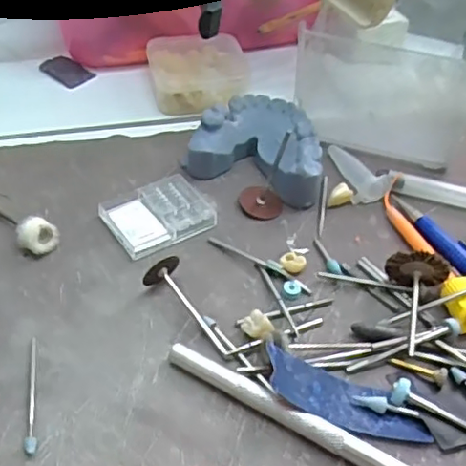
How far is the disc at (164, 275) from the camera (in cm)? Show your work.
Edge pixels: (170, 256), (225, 359)
Physical span ≈ 4.6 cm
Span in the image = sqrt((225 - 170)^2 + (359 - 256)^2) = 117 px
Focal length ≈ 610 px
Depth = focal length * physical span / span in the image = 610 * 4.6 / 117 = 24.0 cm
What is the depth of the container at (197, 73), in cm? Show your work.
Edge pixels: (149, 72), (250, 72)
Physical span ≈ 6.0 cm
Span in the image = 250 - 149 = 101 px
Depth = focal length * physical span / span in the image = 610 * 6.0 / 101 = 36.2 cm
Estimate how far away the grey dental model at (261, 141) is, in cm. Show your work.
Edge pixels: (192, 133), (322, 172)
Physical span ≈ 6.7 cm
Span in the image = sqrt((322 - 192)^2 + (172 - 133)^2) = 136 px
Depth = focal length * physical span / span in the image = 610 * 6.7 / 136 = 30.1 cm
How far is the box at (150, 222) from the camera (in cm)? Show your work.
Edge pixels: (113, 235), (207, 197)
Physical span ≈ 4.7 cm
Span in the image = sqrt((207 - 113)^2 + (235 - 197)^2) = 101 px
Depth = focal length * physical span / span in the image = 610 * 4.7 / 101 = 28.4 cm
